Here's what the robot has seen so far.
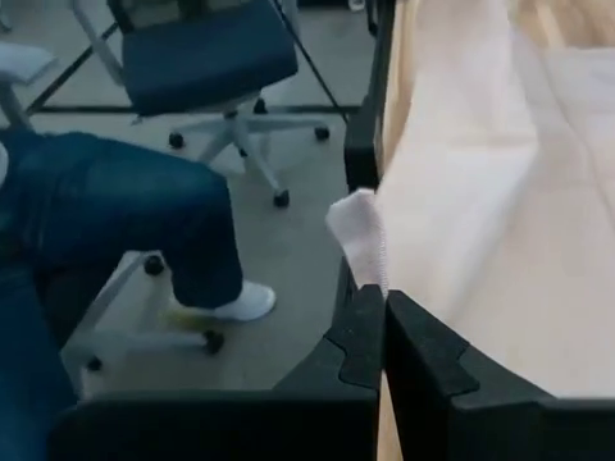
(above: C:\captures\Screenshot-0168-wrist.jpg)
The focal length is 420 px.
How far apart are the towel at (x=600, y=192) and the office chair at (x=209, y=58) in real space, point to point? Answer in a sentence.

Going straight from the towel at (x=600, y=192) to the office chair at (x=209, y=58) covers 1.113m.

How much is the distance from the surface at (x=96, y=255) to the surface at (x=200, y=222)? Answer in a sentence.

A straight line from the surface at (x=96, y=255) to the surface at (x=200, y=222) would be 0.178m long.

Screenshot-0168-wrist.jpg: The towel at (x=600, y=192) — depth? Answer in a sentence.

The depth at the towel at (x=600, y=192) is 0.310m.

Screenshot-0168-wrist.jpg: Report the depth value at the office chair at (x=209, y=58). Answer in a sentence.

The office chair at (x=209, y=58) is at a depth of 1.192m.

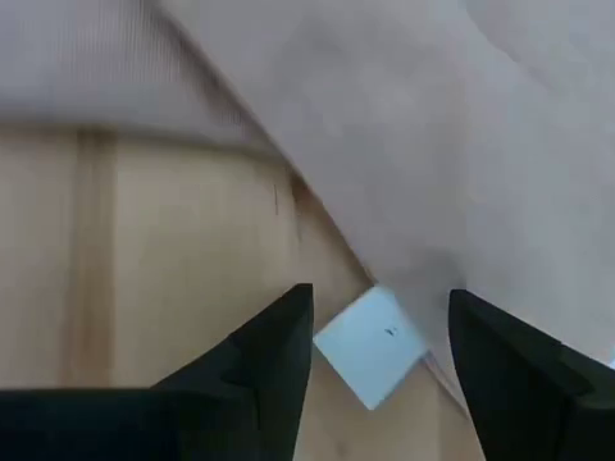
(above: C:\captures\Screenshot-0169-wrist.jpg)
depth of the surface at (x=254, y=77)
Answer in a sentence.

The range from the camera to the surface at (x=254, y=77) is 0.111m.

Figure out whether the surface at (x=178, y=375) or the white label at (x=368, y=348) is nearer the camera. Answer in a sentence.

The nearer to the camera, of the white label at (x=368, y=348) and the surface at (x=178, y=375), is the surface at (x=178, y=375).

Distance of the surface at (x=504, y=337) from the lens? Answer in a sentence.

The depth of the surface at (x=504, y=337) is 0.074m.

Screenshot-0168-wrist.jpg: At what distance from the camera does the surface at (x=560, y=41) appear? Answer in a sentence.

The distance from the camera to the surface at (x=560, y=41) is 0.448m.

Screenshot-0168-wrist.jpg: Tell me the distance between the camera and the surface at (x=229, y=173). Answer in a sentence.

The z-distance from the camera to the surface at (x=229, y=173) is 1.651m.

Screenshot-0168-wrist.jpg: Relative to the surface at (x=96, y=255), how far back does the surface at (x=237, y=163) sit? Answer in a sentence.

The offset in depth of the surface at (x=237, y=163) relative to the surface at (x=96, y=255) is 0.962m.

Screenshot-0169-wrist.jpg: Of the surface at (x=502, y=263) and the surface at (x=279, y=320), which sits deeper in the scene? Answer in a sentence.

Seen from the camera, of the surface at (x=502, y=263) and the surface at (x=279, y=320) the further one is the surface at (x=502, y=263).

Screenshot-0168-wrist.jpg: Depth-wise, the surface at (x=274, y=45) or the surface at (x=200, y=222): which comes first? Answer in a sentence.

For the surface at (x=274, y=45) versus the surface at (x=200, y=222), closer to the camera is the surface at (x=200, y=222).

